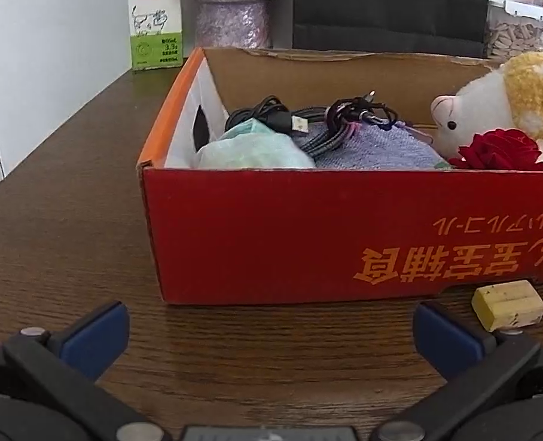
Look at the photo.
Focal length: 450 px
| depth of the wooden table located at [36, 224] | 0.256m. |
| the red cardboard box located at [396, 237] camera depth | 0.180m. |
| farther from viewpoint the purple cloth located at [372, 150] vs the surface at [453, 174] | The purple cloth located at [372, 150]. |
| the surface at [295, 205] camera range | 0.170m. |
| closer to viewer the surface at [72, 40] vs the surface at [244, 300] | The surface at [244, 300]. |
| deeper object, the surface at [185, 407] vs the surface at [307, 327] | The surface at [307, 327]. |
